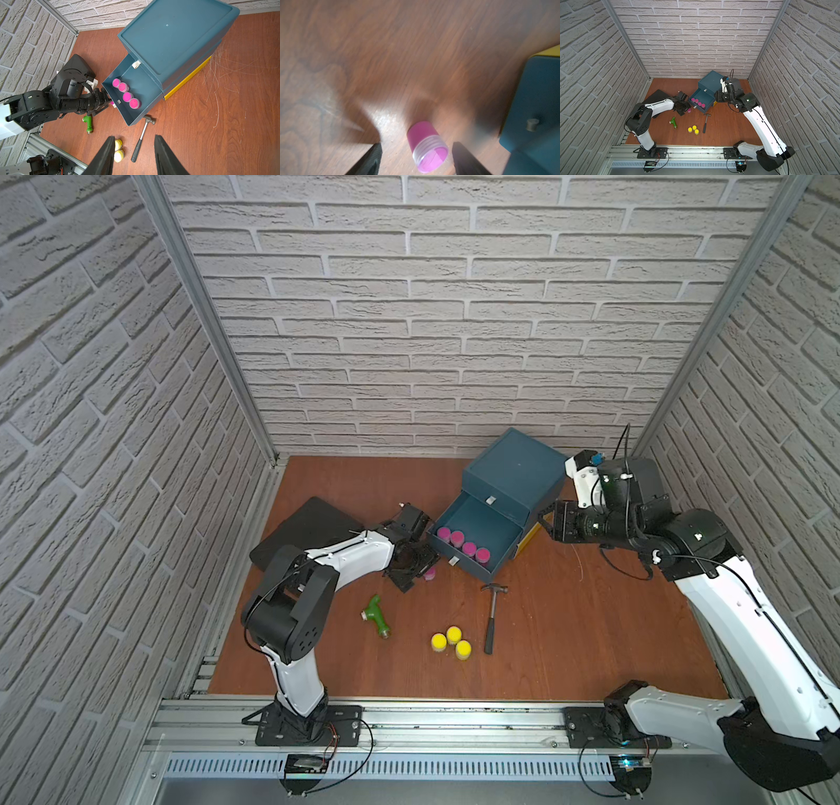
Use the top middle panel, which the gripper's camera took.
1. What do the fingertips have to move, sideways, up/down and forward/back, to reach the pink can near (421,134) (centimeters)? Roughly is fine. Spell it out.
Zero centimetres right, one centimetre up, zero centimetres forward
